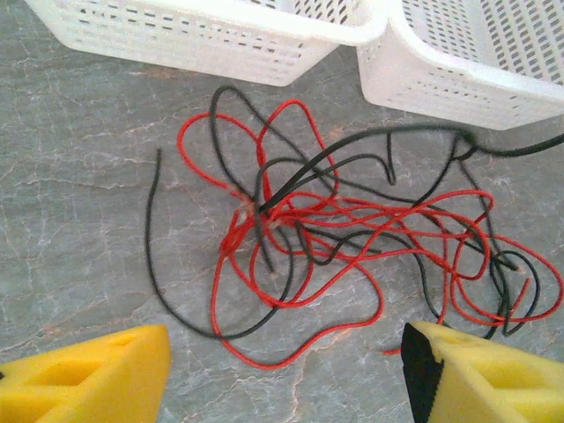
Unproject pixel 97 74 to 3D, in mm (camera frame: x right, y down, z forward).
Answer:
(-143, -109, 272)

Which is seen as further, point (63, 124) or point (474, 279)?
point (474, 279)

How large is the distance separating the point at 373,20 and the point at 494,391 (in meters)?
0.242

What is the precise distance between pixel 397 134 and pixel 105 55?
0.911ft

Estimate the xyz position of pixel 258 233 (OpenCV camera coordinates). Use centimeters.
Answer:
(-1.4, 1.6, 26.1)

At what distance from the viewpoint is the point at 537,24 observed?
1.301ft

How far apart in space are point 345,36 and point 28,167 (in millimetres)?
230

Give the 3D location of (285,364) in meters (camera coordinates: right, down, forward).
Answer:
(0.005, 0.108, 0.245)

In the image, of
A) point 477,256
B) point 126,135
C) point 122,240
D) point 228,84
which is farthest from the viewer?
point 477,256

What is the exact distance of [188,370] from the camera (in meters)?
0.226

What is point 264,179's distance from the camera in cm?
28.6

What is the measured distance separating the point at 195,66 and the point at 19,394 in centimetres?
26.6

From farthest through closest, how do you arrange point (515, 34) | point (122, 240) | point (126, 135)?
point (515, 34), point (126, 135), point (122, 240)

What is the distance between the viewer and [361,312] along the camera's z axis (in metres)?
0.278

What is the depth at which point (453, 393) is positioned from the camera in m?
0.066

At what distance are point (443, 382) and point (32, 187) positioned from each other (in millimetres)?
261

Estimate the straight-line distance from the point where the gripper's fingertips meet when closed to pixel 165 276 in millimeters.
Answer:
167

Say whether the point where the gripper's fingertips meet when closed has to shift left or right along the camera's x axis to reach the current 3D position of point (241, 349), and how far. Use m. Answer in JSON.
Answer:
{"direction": "left", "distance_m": 0.027}

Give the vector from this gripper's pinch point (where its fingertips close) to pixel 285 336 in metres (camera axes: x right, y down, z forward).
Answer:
(0.004, 0.056, 0.159)

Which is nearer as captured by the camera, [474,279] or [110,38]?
[110,38]

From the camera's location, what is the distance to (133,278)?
0.233 metres

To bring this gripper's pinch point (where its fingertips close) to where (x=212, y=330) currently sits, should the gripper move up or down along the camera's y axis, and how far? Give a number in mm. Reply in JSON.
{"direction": "down", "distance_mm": 47}

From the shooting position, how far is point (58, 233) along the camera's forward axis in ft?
0.745

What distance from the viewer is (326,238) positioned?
29.0 cm

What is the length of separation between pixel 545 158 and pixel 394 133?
221mm

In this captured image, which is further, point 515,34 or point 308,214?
point 515,34

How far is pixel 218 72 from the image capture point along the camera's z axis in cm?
29.0
